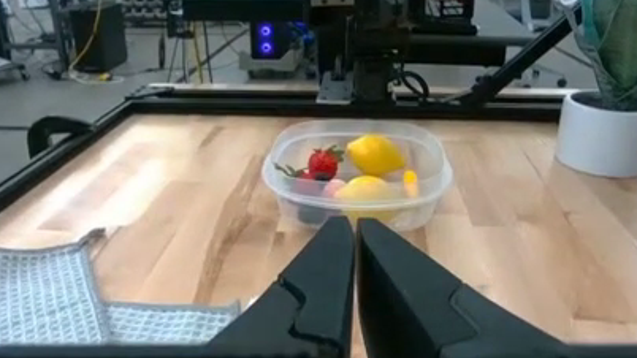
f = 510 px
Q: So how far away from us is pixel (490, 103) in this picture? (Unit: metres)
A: 0.806 m.
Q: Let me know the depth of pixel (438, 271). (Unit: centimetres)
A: 8.0 cm.
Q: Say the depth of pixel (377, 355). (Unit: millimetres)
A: 87 mm.
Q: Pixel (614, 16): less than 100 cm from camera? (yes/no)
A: Yes.
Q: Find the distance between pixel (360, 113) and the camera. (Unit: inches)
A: 32.5 in.
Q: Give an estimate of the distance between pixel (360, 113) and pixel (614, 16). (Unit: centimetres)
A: 38.9 cm.
